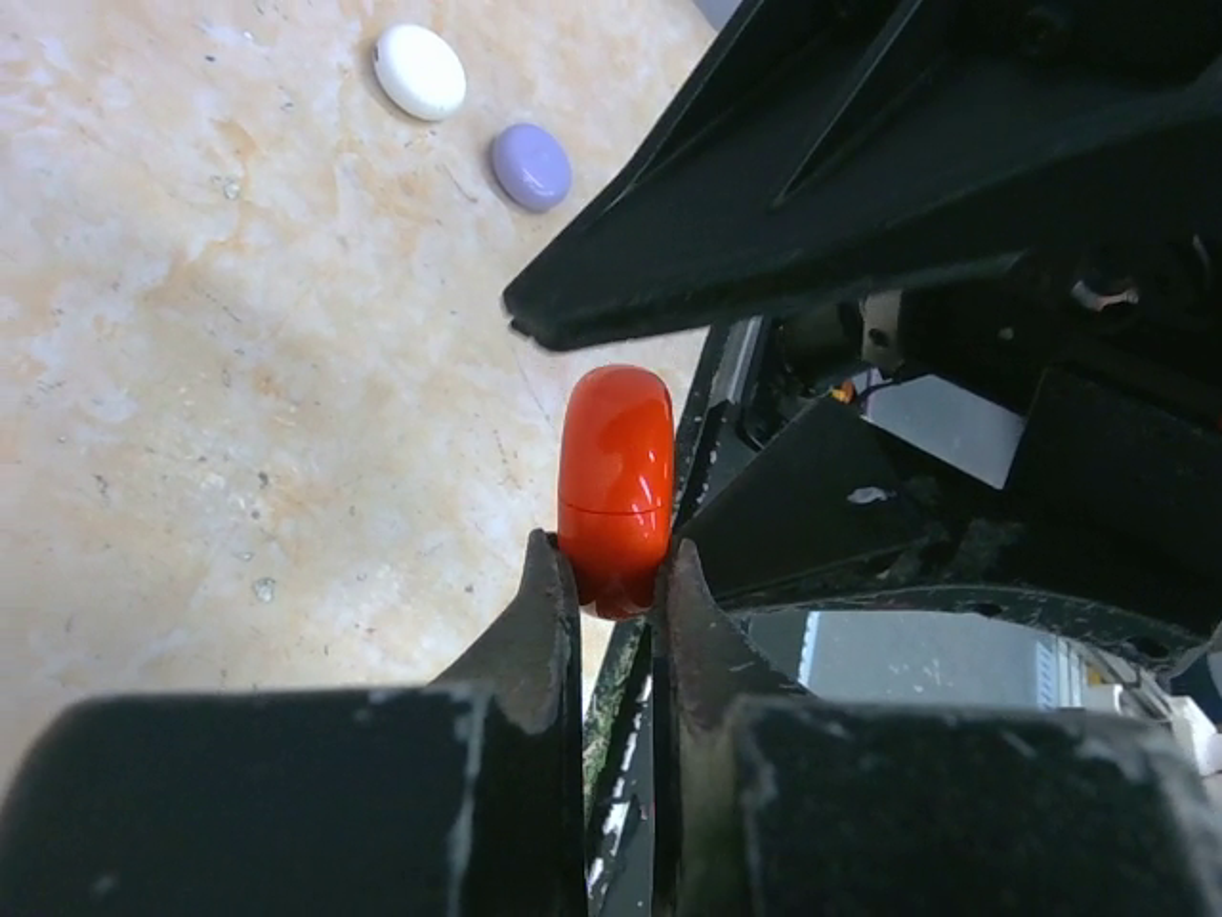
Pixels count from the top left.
Suppose the right side of the image were blacked out. Would the white round disc at column 421, row 71 be hidden?
Answer: No.
Which image direction, right or left, takes a centred tool away from the white round disc at column 421, row 71?
Answer: Right.
